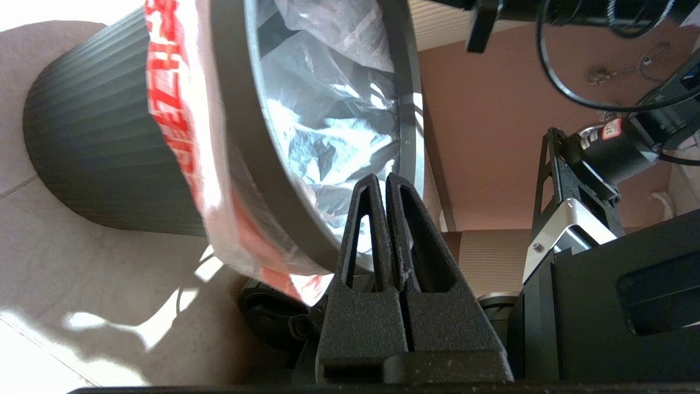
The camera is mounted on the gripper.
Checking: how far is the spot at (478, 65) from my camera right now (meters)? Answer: About 1.035 metres.
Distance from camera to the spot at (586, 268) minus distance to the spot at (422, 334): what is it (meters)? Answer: It's 0.232 metres deeper.
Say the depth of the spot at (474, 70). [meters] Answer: About 1.046 metres from the camera.
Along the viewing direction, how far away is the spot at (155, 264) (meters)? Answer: It's roughly 0.412 metres from the lens.
